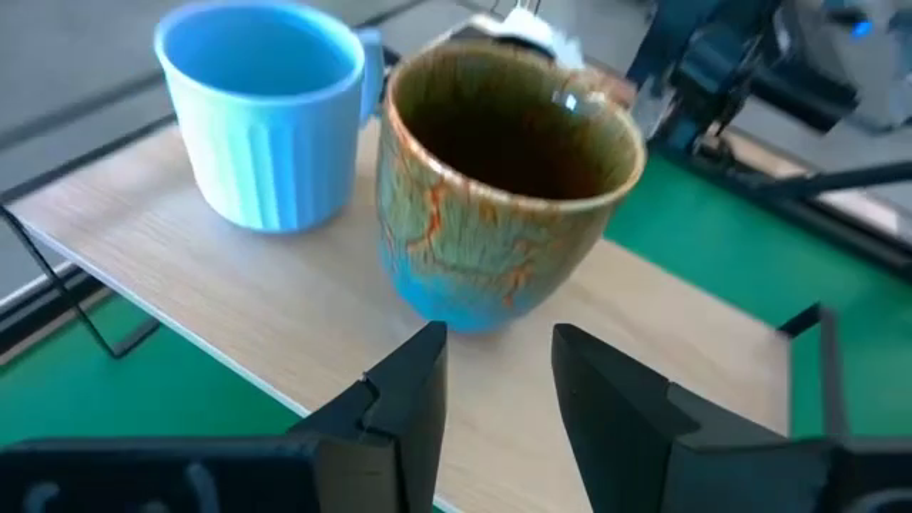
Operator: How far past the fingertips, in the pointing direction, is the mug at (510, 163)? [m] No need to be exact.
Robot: It's 0.14 meters.
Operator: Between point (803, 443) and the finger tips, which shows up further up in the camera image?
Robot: The finger tips are further up in the camera image.
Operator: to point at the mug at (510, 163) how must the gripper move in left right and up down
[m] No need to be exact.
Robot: I'd say 0.01 meters right and 0.02 meters up.
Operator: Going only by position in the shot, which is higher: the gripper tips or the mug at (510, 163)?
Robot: The mug at (510, 163) is higher in the shot.
